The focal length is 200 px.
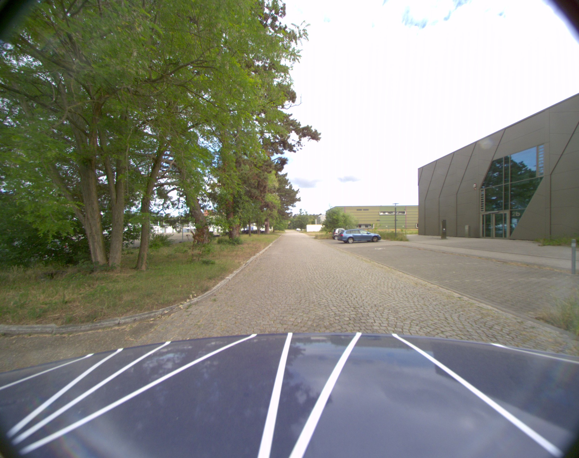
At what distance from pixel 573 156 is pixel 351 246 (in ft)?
51.4

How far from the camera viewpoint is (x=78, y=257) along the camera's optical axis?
637 cm

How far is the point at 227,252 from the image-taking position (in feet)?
38.3

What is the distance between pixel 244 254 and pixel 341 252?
708cm

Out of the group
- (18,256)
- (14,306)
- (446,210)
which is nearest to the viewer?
(14,306)

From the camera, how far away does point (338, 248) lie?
18083 mm

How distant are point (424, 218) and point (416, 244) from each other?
47.3ft

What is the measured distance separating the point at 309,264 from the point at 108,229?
25.4 ft

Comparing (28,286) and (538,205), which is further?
(538,205)

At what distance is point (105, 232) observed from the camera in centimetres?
679

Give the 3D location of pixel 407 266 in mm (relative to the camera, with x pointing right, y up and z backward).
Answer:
(5294, -1586, -9226)

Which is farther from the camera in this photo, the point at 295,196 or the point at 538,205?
the point at 295,196

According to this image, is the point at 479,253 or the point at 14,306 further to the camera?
the point at 479,253

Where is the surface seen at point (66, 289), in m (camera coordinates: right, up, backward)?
(-5.49, -1.42, -4.98)

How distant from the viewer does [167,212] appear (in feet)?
56.2

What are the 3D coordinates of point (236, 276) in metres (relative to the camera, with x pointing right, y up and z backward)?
(-1.91, -1.60, -7.23)

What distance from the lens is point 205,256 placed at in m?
8.58

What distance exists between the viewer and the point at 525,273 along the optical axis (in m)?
7.30

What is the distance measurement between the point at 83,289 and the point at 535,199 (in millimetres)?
26658

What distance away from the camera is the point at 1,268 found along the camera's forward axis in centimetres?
570

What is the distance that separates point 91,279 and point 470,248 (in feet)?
65.5

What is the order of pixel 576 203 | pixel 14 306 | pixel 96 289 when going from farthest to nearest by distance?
pixel 576 203 → pixel 96 289 → pixel 14 306

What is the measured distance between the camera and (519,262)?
8.99 metres
